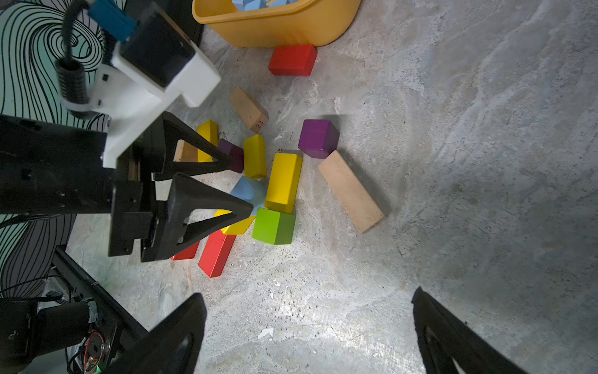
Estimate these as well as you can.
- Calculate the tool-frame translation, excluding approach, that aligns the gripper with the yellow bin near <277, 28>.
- Move the gripper 3.3 centimetres to the left and 13.0 centimetres up.
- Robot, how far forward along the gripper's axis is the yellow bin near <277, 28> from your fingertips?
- I'd say 22.8 centimetres.
